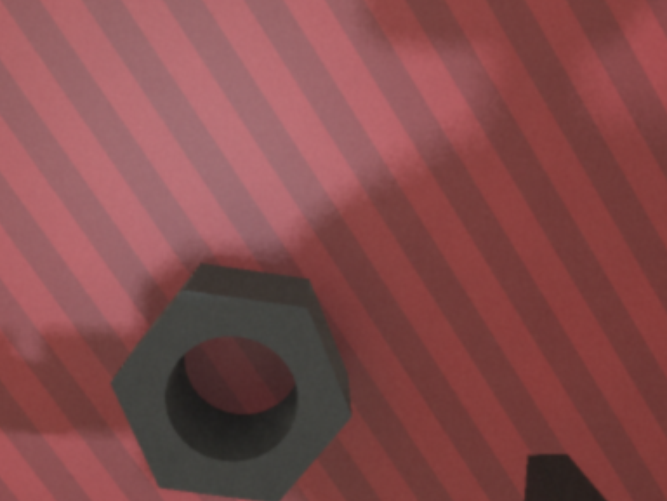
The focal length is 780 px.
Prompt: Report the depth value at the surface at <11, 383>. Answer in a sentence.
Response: I'd say 0.163 m.

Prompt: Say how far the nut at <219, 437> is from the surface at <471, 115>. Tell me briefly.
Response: ~0.080 m

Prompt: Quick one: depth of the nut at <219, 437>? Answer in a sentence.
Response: It's 0.154 m away.

